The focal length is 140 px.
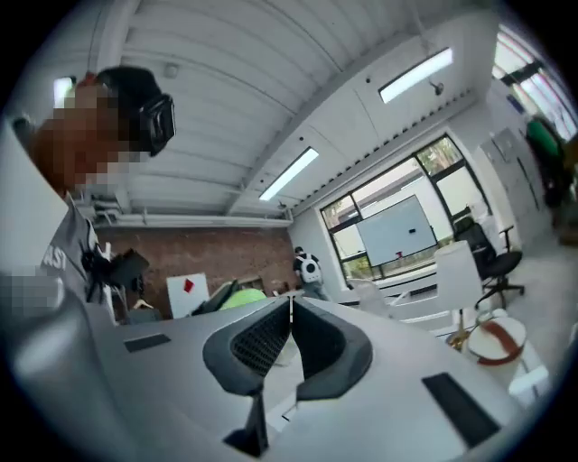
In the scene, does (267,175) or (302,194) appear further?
(302,194)

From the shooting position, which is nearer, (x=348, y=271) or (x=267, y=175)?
(x=267, y=175)

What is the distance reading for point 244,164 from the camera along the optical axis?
177.2 centimetres

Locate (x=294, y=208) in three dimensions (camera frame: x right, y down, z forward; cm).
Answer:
(14.0, -58.5, 370.2)

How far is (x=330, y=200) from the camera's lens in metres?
3.242

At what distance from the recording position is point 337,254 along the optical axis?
10.608ft

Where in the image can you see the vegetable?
(237, 296)

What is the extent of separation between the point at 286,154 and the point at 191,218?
1874mm

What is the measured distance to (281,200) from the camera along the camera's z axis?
10.362ft

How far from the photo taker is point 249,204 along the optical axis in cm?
283.9

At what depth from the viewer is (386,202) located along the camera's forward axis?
8.138ft

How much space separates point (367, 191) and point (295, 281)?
281.4 centimetres

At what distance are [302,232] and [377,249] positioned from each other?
1959mm

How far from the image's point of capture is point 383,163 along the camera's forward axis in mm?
2188

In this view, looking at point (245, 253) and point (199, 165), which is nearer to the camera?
point (199, 165)

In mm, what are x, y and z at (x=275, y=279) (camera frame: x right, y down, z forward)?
(-325, 1154, 3076)

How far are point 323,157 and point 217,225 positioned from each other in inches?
90.52

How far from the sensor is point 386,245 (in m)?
1.999
